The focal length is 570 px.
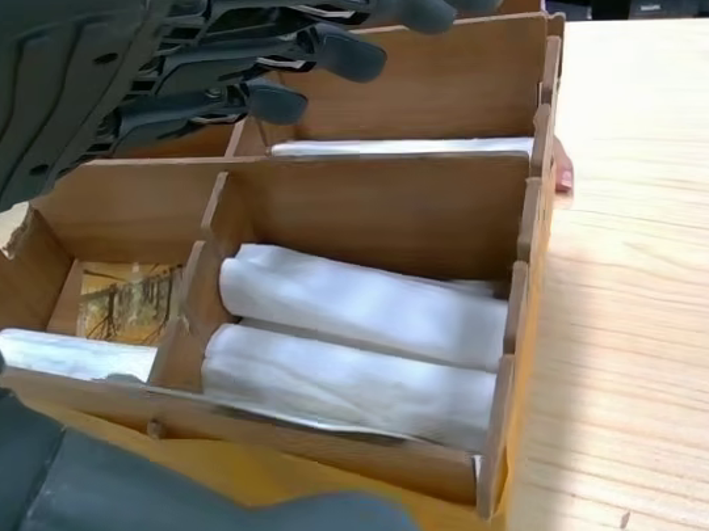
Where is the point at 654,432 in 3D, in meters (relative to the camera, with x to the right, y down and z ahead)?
(0.106, 0.059, 0.196)

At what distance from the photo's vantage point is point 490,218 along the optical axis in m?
0.176

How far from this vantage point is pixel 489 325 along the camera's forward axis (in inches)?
6.71

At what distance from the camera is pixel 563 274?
0.254 metres

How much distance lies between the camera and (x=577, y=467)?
0.634 ft

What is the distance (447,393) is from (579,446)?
0.072m

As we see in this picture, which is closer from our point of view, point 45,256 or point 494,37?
point 494,37

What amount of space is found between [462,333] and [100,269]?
16.3 centimetres

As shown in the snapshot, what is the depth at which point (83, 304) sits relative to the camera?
24.3 cm

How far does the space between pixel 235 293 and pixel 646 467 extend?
15.2cm

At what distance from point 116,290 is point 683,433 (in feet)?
0.741

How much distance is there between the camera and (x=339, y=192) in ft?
0.607

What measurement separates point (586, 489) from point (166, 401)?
0.459 ft

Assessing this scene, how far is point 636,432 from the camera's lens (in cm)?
19.7

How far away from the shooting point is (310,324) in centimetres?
18.7

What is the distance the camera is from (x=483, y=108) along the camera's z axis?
7.62 inches

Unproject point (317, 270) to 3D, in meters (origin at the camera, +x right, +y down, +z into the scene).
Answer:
(-0.012, 0.002, 0.193)

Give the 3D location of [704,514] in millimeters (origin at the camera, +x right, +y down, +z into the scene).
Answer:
(111, 80, 174)

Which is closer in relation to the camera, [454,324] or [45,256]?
[454,324]
